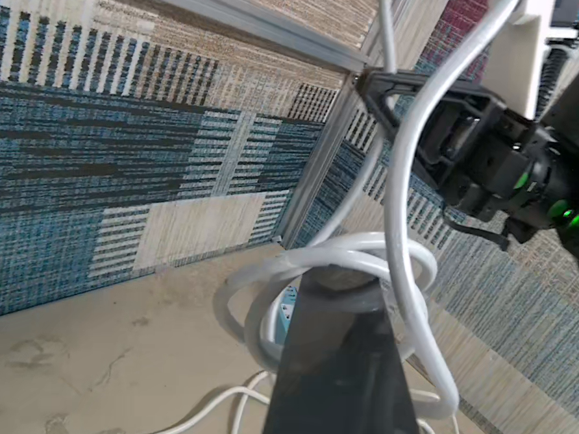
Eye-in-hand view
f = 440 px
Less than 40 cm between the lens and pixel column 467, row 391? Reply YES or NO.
NO
